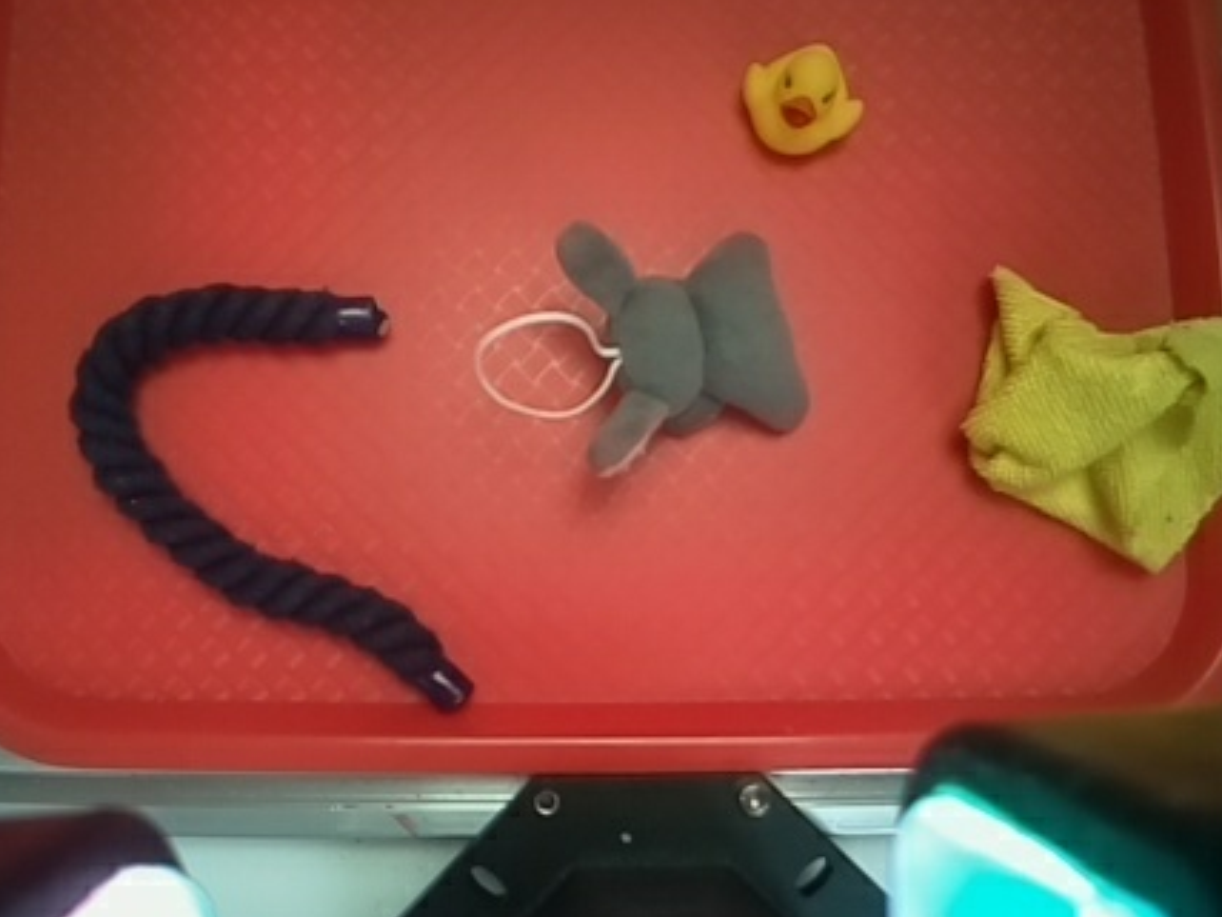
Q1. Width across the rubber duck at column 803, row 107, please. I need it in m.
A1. 0.033 meters

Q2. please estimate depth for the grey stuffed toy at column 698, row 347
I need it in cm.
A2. 27.1 centimeters

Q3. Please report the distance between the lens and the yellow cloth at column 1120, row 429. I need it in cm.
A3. 27.5 centimeters

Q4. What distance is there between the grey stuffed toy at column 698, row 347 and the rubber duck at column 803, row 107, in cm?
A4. 8.7 centimeters

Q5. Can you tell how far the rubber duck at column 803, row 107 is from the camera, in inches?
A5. 11.3 inches

